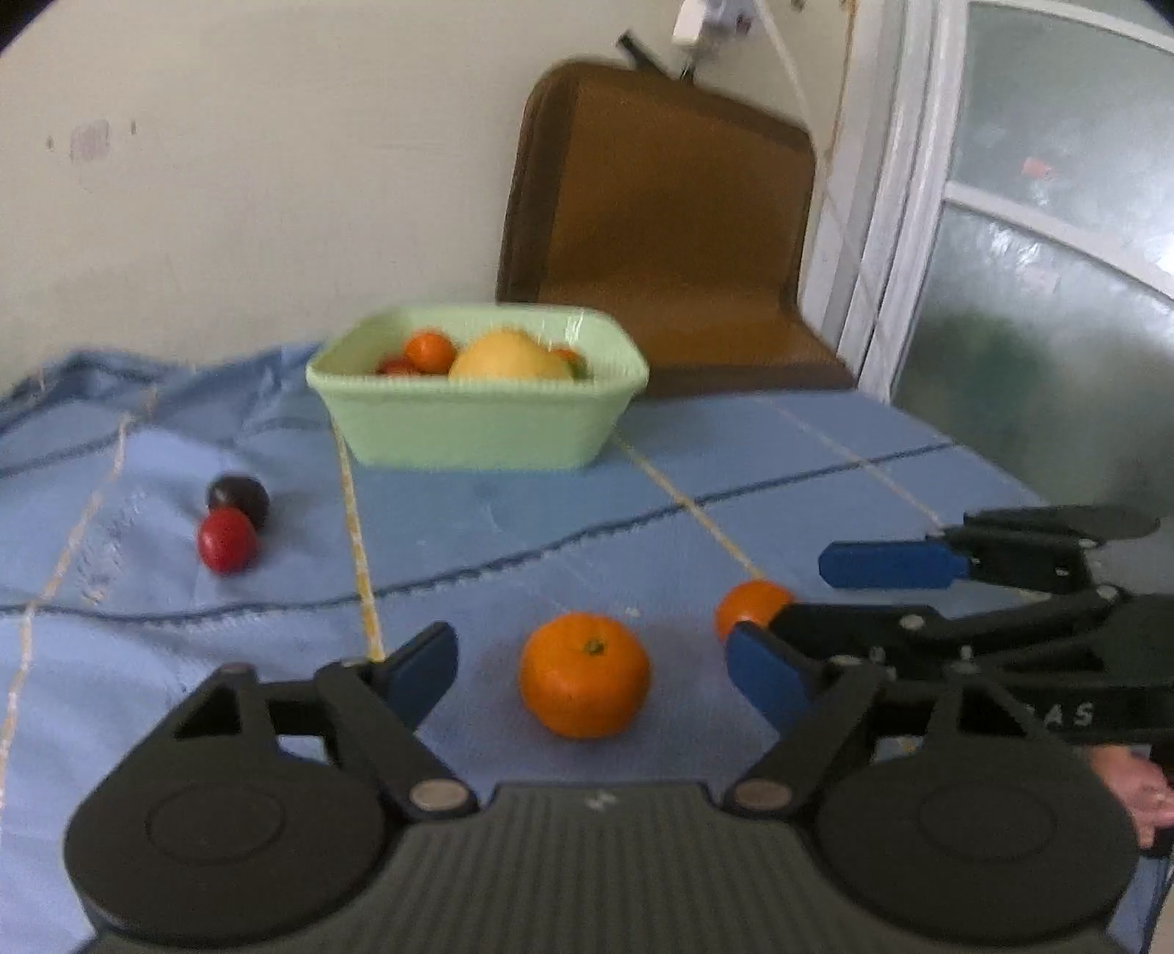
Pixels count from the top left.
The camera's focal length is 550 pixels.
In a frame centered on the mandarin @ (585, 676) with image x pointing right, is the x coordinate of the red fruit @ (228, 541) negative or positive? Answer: negative
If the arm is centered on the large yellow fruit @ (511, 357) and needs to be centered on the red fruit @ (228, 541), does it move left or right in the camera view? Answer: left
